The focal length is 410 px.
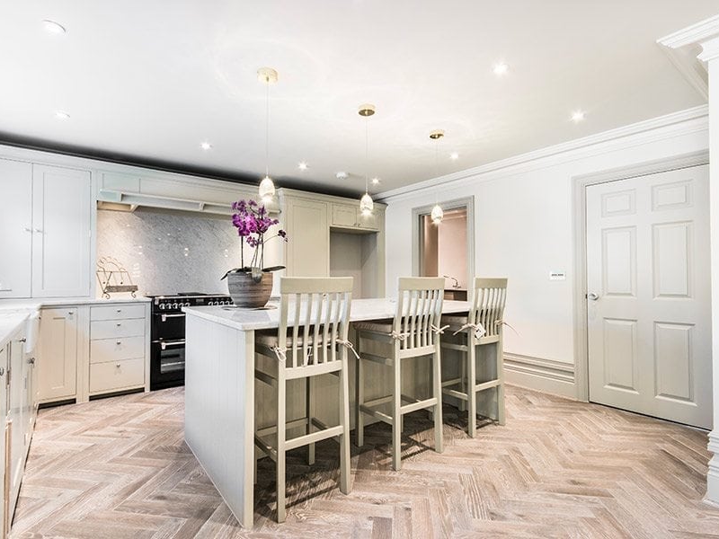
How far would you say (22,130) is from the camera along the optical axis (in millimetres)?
3405

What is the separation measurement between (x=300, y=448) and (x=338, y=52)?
8.07ft

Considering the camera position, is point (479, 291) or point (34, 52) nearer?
point (34, 52)

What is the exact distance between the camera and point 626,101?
9.94ft

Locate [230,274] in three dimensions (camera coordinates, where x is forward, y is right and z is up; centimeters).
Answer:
(251, -81, -3)

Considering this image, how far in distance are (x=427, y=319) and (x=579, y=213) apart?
222 cm

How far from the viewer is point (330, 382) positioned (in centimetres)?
275

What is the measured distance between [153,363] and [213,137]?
2306 millimetres

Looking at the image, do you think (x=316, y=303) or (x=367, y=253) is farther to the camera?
(x=367, y=253)

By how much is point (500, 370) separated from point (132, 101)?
11.1 feet

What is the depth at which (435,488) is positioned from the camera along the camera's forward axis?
7.42 ft

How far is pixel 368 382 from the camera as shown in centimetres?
297

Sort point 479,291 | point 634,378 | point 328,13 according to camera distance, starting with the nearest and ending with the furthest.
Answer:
point 328,13 → point 479,291 → point 634,378

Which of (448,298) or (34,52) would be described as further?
(448,298)

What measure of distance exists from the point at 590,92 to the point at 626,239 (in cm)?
142

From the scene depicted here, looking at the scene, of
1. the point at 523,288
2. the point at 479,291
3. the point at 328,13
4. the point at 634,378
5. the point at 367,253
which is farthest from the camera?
the point at 367,253

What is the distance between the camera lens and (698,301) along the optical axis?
321 cm

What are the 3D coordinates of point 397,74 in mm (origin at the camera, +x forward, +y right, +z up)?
(2557, 237, 1229)

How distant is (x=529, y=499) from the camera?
85.9 inches

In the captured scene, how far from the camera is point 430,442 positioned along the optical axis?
113 inches

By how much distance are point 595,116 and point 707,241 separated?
50.0 inches

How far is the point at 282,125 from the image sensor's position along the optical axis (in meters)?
3.36

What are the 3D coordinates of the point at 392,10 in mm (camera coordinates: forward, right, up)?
(1952, 155, 1246)
